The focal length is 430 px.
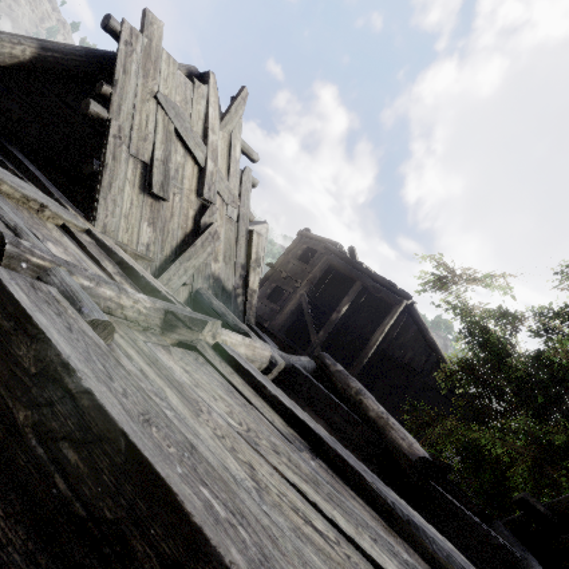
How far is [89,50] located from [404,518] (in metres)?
6.95

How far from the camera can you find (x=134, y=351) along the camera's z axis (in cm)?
239

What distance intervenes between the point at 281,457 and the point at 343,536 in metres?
0.52

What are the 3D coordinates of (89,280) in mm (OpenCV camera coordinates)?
(-1139, -25, 2385)

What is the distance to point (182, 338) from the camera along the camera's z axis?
11.8ft

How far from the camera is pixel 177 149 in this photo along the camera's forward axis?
6672 millimetres

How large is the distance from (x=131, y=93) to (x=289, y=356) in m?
5.01

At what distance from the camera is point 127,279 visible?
4.29 m

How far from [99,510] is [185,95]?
6983 mm

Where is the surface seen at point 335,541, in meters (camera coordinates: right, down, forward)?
(0.23, 1.23, 2.12)

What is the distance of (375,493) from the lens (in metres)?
3.39

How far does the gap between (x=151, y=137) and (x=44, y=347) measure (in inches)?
210

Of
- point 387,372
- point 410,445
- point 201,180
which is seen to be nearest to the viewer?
point 410,445

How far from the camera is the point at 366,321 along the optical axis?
24.4 meters

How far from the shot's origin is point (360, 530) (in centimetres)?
236

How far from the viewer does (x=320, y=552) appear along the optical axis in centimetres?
196

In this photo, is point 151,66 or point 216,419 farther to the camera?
point 151,66

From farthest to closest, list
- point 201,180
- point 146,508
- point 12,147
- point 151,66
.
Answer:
point 201,180 → point 151,66 → point 12,147 → point 146,508

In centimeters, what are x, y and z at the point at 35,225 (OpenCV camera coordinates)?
(-224, -53, 363)

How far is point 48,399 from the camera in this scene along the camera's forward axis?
138 centimetres

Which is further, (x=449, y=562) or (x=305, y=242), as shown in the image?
(x=305, y=242)

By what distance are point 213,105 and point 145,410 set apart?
7.20 meters
